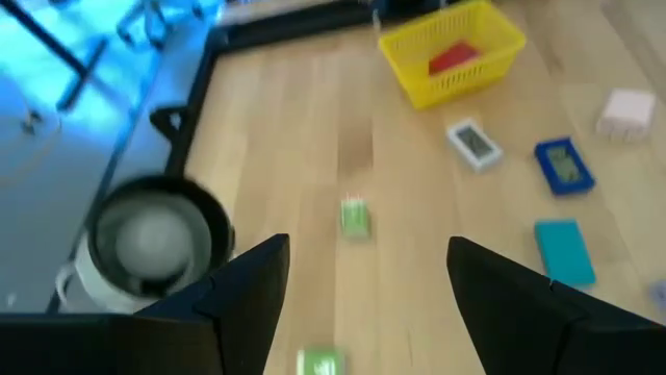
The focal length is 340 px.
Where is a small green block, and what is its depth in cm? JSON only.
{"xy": [356, 218], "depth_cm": 36.7}
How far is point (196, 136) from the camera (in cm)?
54.3
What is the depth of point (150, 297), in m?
0.25
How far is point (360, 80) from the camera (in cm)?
51.4
